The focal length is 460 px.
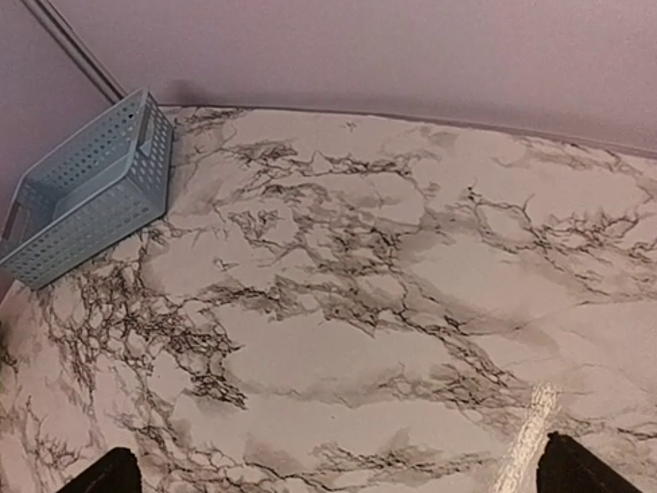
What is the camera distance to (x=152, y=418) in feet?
1.287

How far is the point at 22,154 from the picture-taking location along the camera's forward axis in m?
0.694

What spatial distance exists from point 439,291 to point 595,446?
0.164m

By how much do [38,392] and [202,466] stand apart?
0.290m

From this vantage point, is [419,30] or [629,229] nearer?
[629,229]

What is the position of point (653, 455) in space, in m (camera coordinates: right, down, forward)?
(0.202, 0.131, 0.219)

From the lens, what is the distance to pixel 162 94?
0.737 m

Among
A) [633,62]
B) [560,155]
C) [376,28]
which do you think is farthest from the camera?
[376,28]

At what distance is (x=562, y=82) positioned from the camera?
1.130 ft

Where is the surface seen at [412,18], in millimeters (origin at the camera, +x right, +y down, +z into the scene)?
(75, -203, 375)

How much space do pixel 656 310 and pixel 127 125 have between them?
69.6 cm

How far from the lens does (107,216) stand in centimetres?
52.4

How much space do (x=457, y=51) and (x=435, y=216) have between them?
15.1 centimetres

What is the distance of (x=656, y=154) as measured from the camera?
323mm

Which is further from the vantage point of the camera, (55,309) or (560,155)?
(55,309)

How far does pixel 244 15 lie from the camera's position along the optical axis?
47.9cm

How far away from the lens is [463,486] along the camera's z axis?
0.864ft

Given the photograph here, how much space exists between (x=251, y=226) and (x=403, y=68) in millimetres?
223

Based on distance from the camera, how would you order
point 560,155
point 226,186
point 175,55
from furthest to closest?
point 175,55 > point 226,186 > point 560,155

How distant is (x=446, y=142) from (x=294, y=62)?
0.679 feet

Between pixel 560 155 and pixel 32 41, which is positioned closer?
pixel 560 155

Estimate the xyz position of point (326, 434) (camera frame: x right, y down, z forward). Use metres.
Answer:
(-0.002, 0.137, 0.321)

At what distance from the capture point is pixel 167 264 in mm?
497
